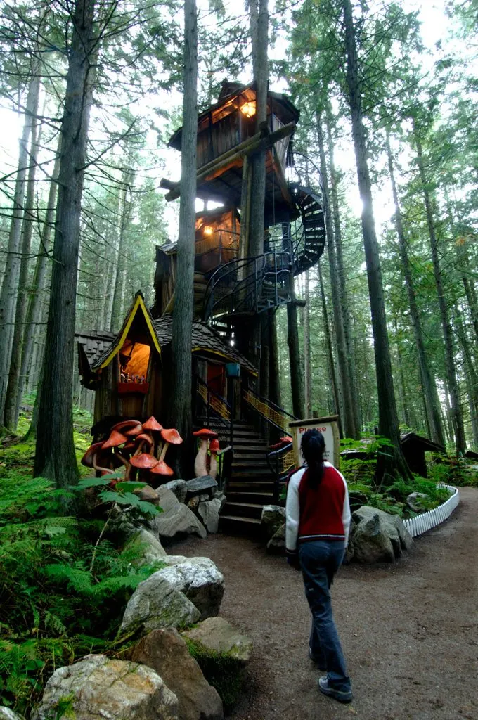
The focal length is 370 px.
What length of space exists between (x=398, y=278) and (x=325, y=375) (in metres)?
15.7

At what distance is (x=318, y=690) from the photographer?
3018 mm

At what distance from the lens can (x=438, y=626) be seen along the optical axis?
4070 mm

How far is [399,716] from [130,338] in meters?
8.89

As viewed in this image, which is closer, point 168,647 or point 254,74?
point 168,647

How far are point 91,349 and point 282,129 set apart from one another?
1029 cm

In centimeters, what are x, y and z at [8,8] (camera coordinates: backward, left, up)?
(-779, 484, 737)

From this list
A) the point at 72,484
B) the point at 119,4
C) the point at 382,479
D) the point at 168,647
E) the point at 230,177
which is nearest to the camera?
the point at 168,647

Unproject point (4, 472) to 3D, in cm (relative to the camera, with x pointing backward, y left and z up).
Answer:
(-747, 472, -226)

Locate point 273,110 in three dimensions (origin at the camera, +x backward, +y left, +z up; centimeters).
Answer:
(-1753, -164, 1179)

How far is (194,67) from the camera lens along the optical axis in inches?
427

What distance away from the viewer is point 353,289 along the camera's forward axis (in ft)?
65.2

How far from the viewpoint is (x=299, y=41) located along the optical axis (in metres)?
15.5

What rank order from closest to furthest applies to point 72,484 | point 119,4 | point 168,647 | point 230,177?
1. point 168,647
2. point 72,484
3. point 119,4
4. point 230,177

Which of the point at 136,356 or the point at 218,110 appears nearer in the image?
the point at 136,356

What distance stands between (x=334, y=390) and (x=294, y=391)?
7.43 meters

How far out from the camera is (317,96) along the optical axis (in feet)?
43.7

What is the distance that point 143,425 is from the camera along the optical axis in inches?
291

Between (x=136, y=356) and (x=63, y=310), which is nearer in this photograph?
(x=63, y=310)

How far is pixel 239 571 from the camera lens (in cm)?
576

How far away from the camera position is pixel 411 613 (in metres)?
4.45

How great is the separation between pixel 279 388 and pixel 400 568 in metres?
7.49

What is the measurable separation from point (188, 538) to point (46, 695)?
5.09 metres
